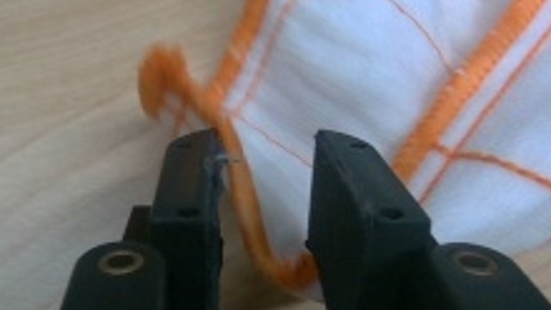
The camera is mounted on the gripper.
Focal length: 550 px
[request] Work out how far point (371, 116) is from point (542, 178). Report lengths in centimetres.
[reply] 4.1 cm
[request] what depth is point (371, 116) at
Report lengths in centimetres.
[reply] 14.1 cm
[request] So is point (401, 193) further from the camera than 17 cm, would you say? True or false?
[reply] false
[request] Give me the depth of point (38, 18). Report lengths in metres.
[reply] 0.151 m
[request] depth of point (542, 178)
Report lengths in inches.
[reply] 5.2 in
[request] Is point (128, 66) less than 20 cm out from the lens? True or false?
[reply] true
